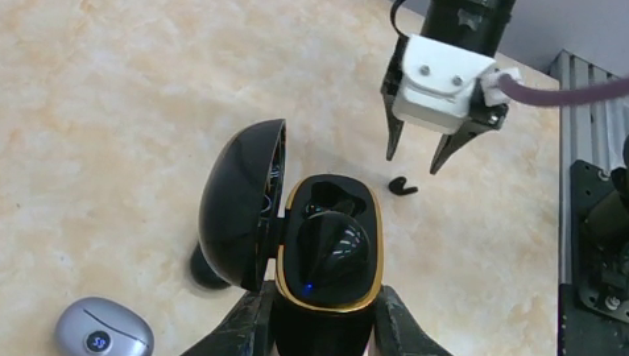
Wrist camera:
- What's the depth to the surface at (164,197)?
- Approx. 467 mm
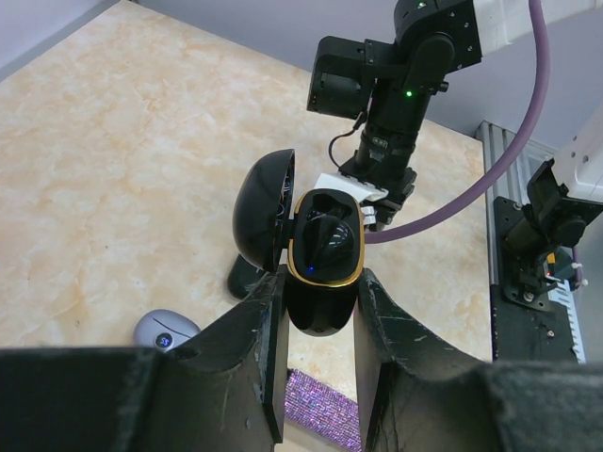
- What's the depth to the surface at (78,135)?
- Approx. 525 mm
